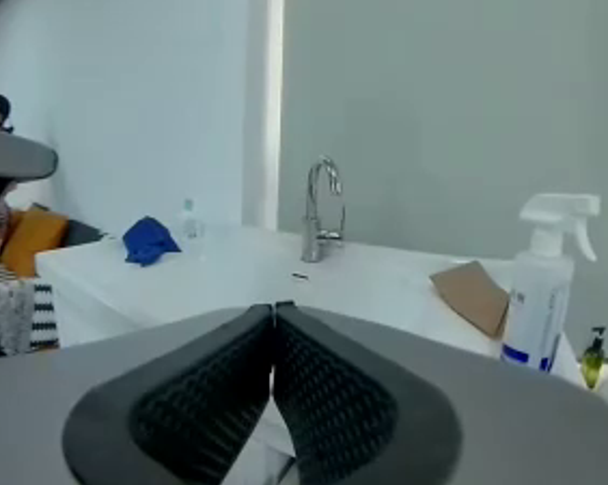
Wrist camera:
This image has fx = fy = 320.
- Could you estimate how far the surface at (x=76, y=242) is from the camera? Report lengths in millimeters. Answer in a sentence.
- Along the camera's viewing axis, the surface at (x=76, y=242) is 1356 mm out.
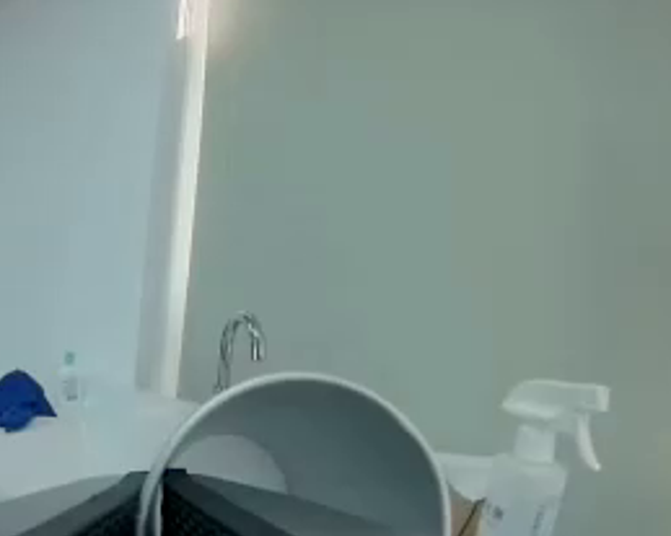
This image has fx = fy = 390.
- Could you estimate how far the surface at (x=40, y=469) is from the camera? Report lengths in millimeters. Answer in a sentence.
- Along the camera's viewing axis, the surface at (x=40, y=469) is 421 mm out.
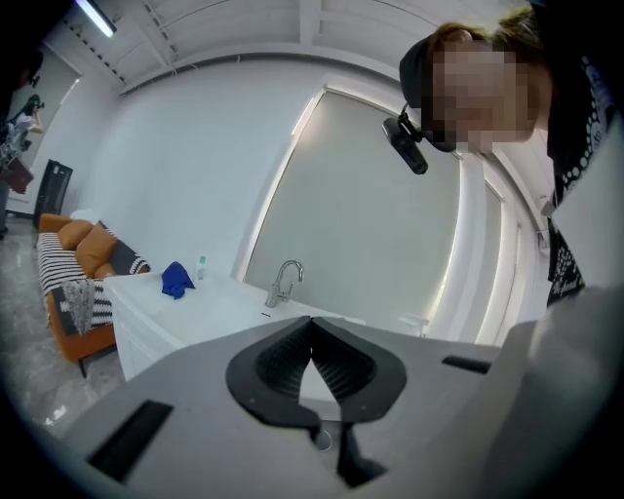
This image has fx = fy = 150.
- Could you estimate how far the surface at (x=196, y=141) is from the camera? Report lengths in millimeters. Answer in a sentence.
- Along the camera's viewing axis, the surface at (x=196, y=141) is 736 mm out.
